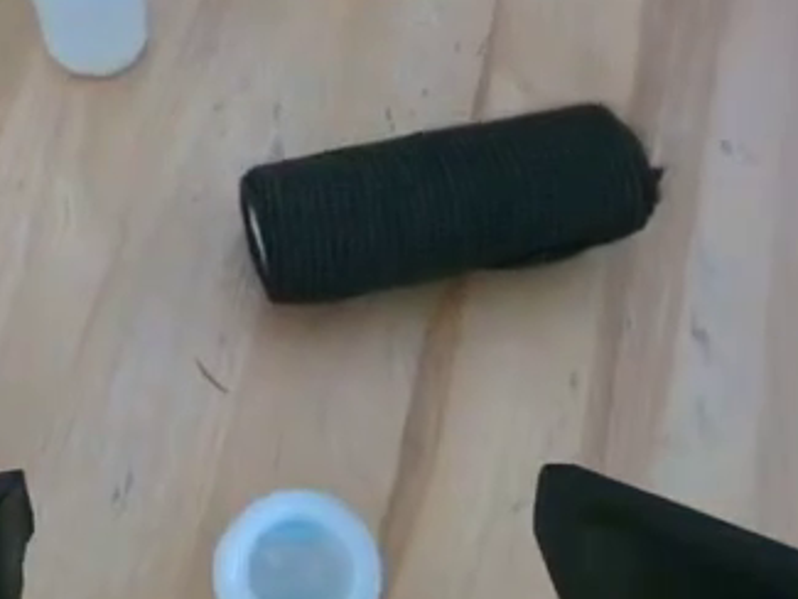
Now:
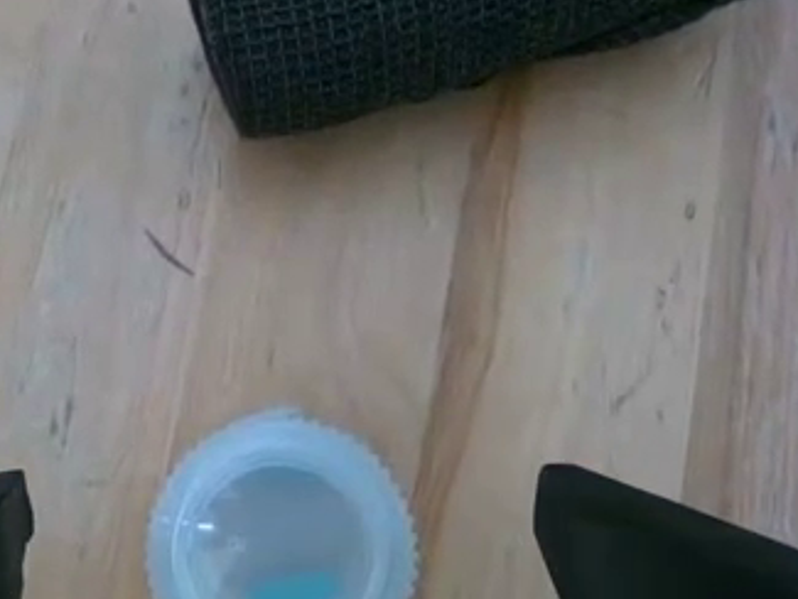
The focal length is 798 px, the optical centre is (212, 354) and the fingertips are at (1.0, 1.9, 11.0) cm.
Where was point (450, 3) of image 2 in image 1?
[418, 227]
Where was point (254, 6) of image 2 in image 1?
[290, 216]
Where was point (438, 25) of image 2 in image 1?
[409, 240]
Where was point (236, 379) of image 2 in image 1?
[253, 470]
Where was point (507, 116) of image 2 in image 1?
[450, 305]
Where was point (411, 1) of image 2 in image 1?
[392, 224]
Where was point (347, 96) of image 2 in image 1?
[346, 281]
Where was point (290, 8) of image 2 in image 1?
[314, 220]
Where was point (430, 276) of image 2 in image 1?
[394, 409]
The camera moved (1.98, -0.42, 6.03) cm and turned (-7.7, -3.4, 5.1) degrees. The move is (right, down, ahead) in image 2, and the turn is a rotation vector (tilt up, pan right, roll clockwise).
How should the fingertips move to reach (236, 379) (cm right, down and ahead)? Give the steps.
Same point in image 1: (253, 470)
Lens distortion: small
Without the rotation = (253, 470) rotated by (7.7, 3.4, -5.1) degrees = (305, 356)
Disparity in x = 305 - 236 = 69 px
Pixels from centre = 305 - 212 = 93 px
Depth = (focal length * move right - pixels from centre * move ahead) / disparity = (798 * 1.98 - 93 * 6.03) / 69 = (1580.04 - 560.79) / 69 = 1019.25 / 69 = 14.8 cm
Right of the camera = (x - centre x) * depth / focal length = (236 - 212) * 14.8 / 798 = 0.4 cm
Down from the camera = (y - centre y) * depth / focal length = (379 - 354) * 14.8 / 798 = 0.5 cm
Offset = (right, down, depth) - fingertips = (0.4, 0.5, 14.8) - (1.0, 1.9, 11.0) = (-0.6, -1.4, 3.8) cm
Would the fingertips close on that exact spot? no
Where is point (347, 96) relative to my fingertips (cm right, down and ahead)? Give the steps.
Same point in image 1: (346, 281)
Lens distortion: small
Without the rotation = (346, 281) rotated by (7.7, 3.4, -5.1) degrees = (387, 155)
Disparity in y = 155 - 96 = 59 px
Pixels from centre = 155 - 354 = -199 px
Depth = (focal length * move down - pixels from centre * move ahead) / disparity = (798 * (-0.42) - (-199) * 6.03) / 59 = (-335.16 - (-1199.97)) / 59 = 864.81 / 59 = 14.7 cm
Right of the camera = (x - centre x) * depth / focal length = (347 - 212) * 14.7 / 798 = 2.5 cm
Down from the camera = (y - centre y) * depth / focal length = (96 - 354) * 14.7 / 798 = -4.8 cm
Offset = (right, down, depth) - fingertips = (2.5, -4.8, 14.7) - (1.0, 1.9, 11.0) = (1.5, -6.7, 3.7) cm
Would the fingertips close on that exact spot? no
